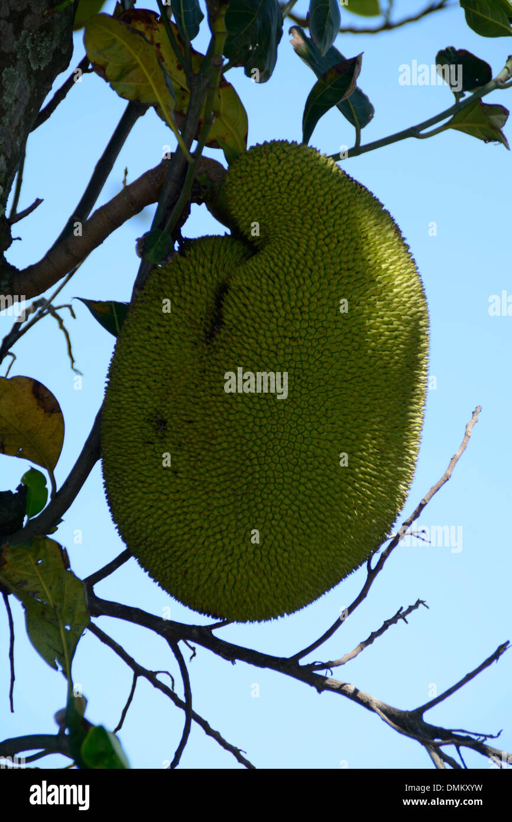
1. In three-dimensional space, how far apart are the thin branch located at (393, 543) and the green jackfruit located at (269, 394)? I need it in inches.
8.1
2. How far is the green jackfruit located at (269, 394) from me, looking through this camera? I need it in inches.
38.7
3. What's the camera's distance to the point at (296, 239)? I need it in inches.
39.8
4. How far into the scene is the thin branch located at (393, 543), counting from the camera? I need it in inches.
42.4
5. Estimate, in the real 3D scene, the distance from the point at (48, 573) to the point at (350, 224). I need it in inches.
16.1
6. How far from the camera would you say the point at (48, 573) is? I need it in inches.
37.8
